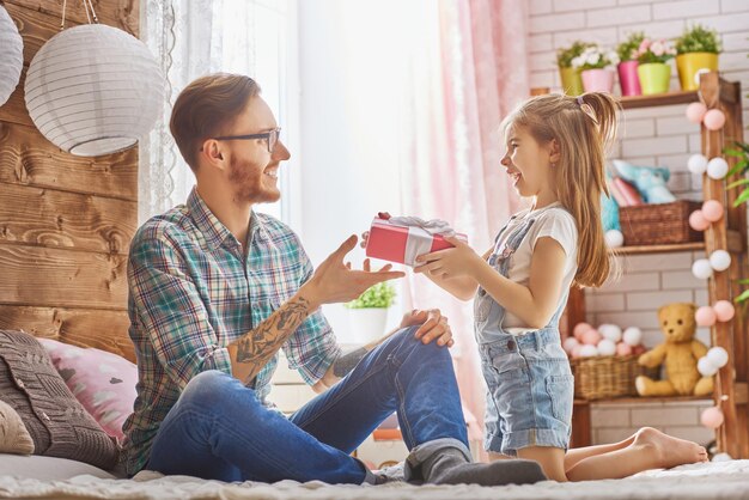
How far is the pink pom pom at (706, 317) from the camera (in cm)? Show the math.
Edges: (694, 316), (716, 316)
Actual size ≈ 7.8 cm
Apparent size = 716 − 694 = 22 px
Focal length ≈ 1100 px
Depth = focal length × actual size / apparent size = 1100 × 7.8 / 22 = 390.0 cm
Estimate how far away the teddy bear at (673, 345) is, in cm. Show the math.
Edges: (672, 303), (672, 396)
Actual size ≈ 34.7 cm
Apparent size = 396 − 303 = 93 px
Depth = focal length × actual size / apparent size = 1100 × 34.7 / 93 = 410.4 cm
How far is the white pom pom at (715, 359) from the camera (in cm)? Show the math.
Edges: (703, 358), (728, 358)
Actual size ≈ 9.0 cm
Apparent size = 728 − 703 = 25 px
Depth = focal length × actual size / apparent size = 1100 × 9.0 / 25 = 396.0 cm
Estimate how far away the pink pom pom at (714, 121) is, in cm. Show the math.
Edges: (702, 120), (725, 120)
Actual size ≈ 8.5 cm
Apparent size = 725 − 702 = 23 px
Depth = focal length × actual size / apparent size = 1100 × 8.5 / 23 = 406.5 cm
